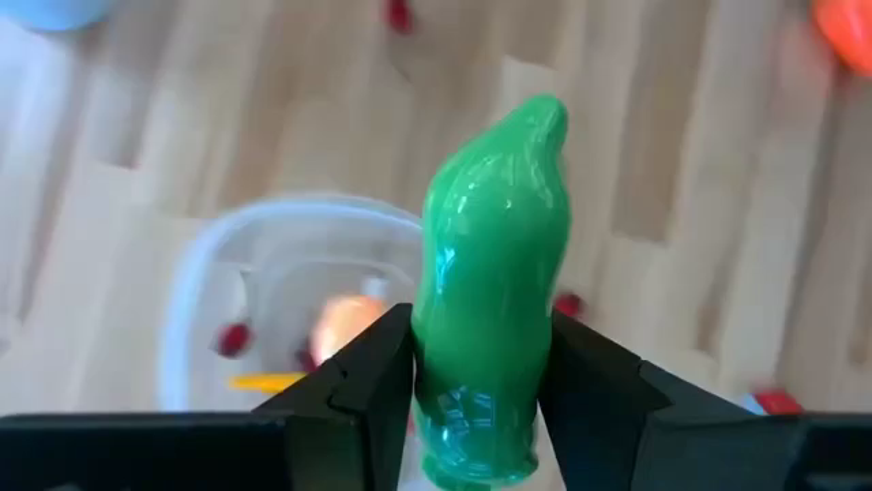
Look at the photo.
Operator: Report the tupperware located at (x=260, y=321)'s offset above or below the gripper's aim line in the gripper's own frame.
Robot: Go 0.082 m down.
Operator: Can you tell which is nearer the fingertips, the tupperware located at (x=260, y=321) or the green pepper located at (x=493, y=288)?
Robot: The closer one is the green pepper.
